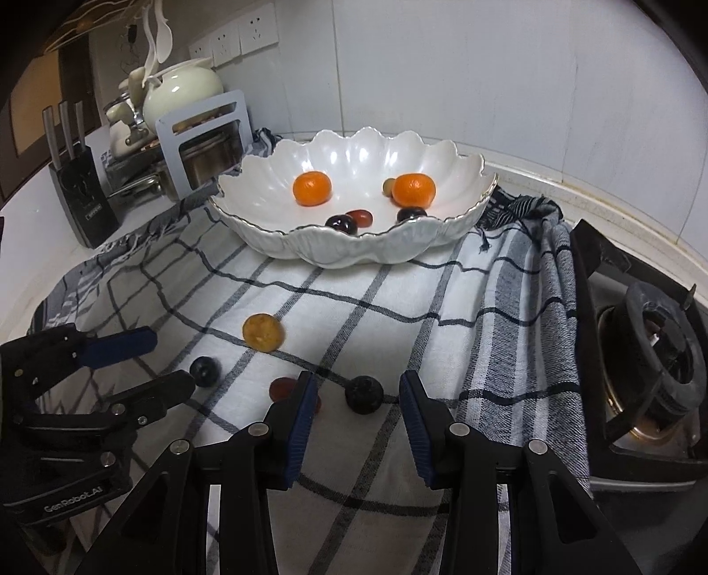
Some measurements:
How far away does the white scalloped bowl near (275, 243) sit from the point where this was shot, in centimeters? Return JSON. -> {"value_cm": 18.1}
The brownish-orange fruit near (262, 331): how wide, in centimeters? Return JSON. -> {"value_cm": 2.9}
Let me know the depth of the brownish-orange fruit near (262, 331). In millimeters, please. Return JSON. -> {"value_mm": 168}
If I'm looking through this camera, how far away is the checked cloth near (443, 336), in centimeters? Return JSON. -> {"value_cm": 17.5}
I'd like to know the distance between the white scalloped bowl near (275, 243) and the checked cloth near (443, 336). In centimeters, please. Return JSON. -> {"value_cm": 13.1}
